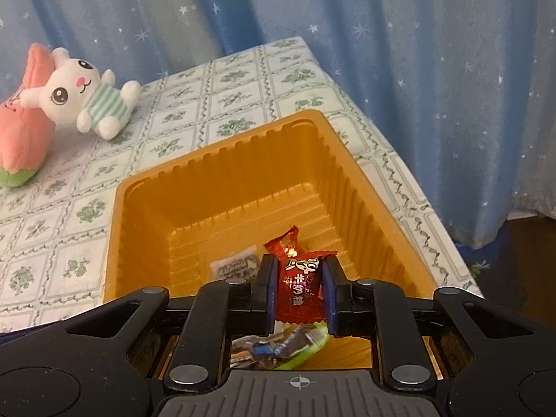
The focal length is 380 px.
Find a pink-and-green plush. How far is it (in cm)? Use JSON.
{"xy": [17, 133], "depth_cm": 46.3}
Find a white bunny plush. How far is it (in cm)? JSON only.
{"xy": [82, 97], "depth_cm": 50.8}
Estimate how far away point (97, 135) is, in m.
0.534
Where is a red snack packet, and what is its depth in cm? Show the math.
Pixel: (299, 275)
Edges: (304, 323), (306, 252)
Size in the image = √((306 - 304)² + (323 - 252)²) = 71 px
Physical size ≈ 2.5 cm
Depth = focal length × physical size / size in the image = 380 × 2.5 / 71 = 13.4 cm
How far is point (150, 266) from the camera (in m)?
0.303
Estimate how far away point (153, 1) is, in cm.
64.1
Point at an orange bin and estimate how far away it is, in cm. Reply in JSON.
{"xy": [231, 195], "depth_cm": 36.4}
